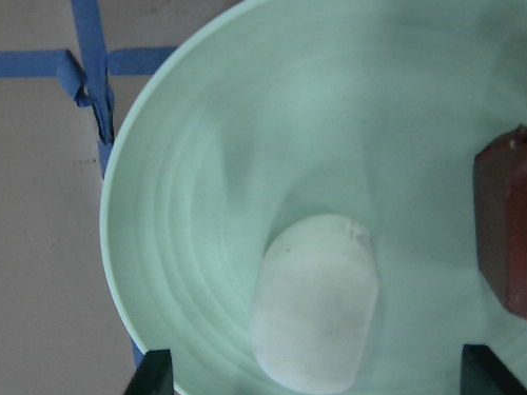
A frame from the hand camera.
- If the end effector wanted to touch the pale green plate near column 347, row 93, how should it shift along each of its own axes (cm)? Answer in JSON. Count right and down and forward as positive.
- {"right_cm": 1.3, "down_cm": -8.9, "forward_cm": 2.6}
